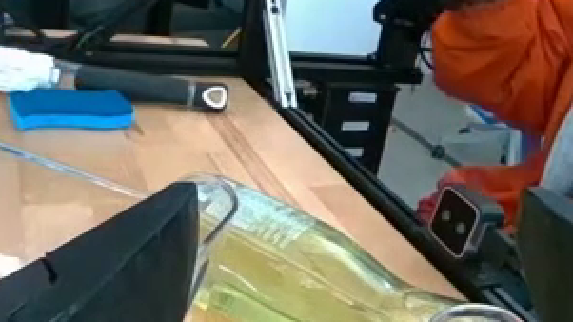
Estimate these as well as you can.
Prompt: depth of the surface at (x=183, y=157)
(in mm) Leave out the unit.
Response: 590

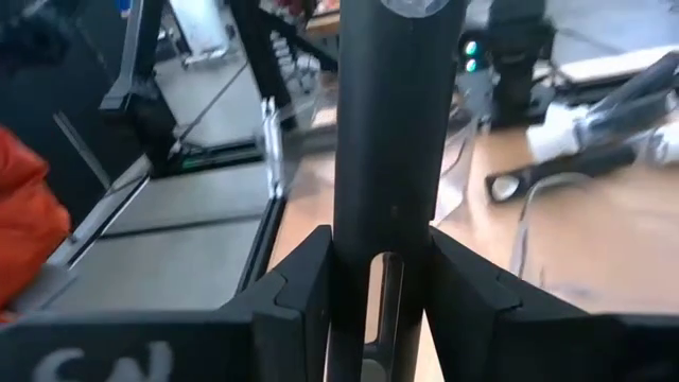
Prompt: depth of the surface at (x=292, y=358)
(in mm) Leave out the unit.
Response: 56

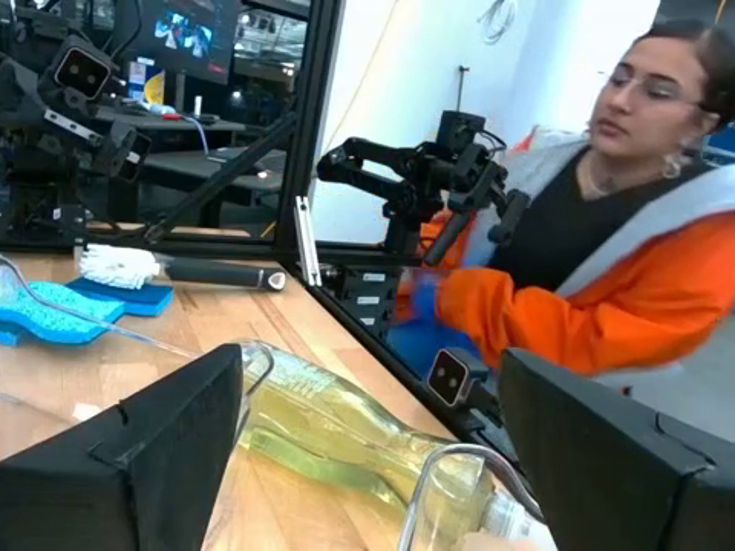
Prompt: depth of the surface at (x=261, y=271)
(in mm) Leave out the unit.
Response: 704

